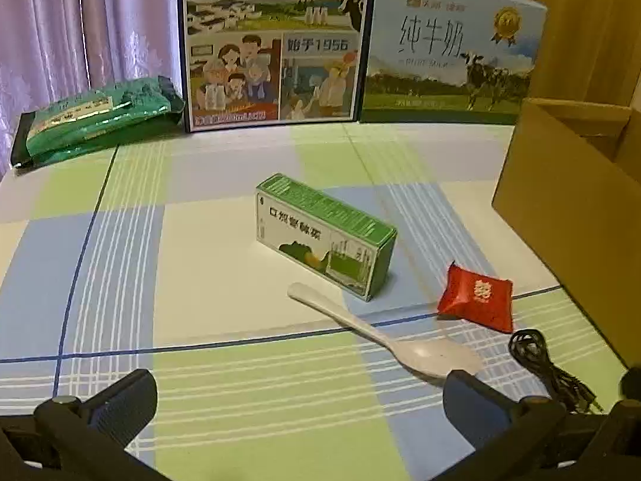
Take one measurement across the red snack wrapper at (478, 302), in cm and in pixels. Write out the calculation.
Actual size: about 3.8 cm
Endpoints: (473, 322), (487, 276)
Apparent size = sqrt((487 - 473)^2 + (322 - 276)^2) = 48 px
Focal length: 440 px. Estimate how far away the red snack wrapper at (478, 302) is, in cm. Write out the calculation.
Depth = focal length * actual size / apparent size = 440 * 3.8 / 48 = 34.8 cm
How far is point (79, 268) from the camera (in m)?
0.347
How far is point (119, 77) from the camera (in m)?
1.249
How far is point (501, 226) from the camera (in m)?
0.424
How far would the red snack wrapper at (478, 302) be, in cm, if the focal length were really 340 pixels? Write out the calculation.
Depth = focal length * actual size / apparent size = 340 * 3.8 / 48 = 26.9 cm
